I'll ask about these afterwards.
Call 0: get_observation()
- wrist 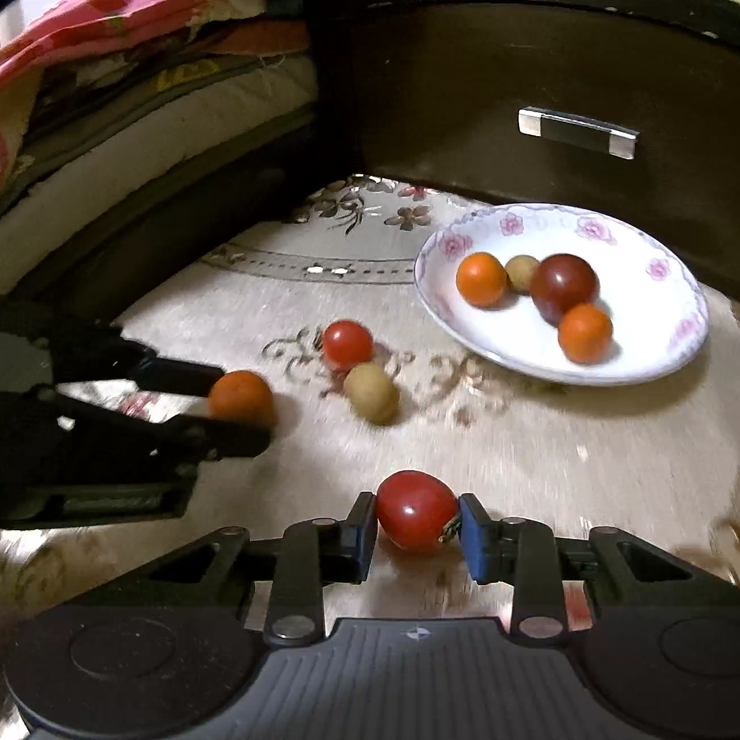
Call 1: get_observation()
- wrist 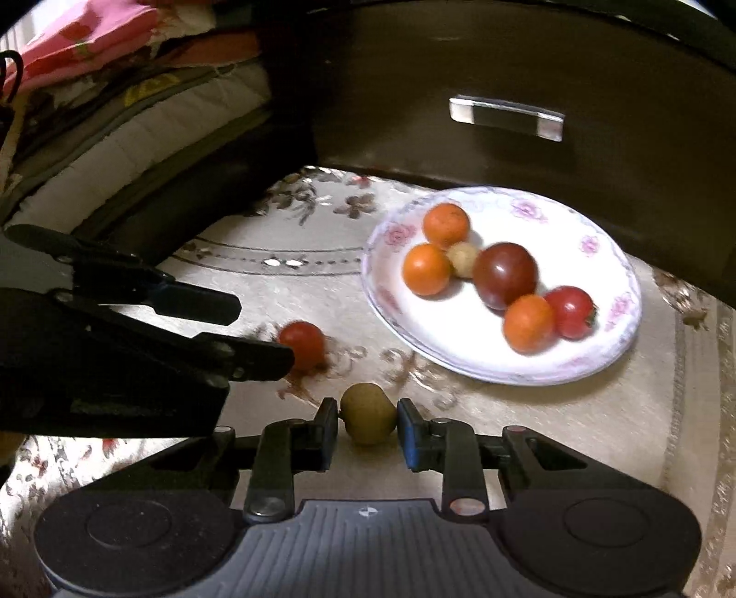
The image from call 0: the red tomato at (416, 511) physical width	1.0 in
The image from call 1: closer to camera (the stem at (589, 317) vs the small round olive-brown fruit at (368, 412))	the small round olive-brown fruit
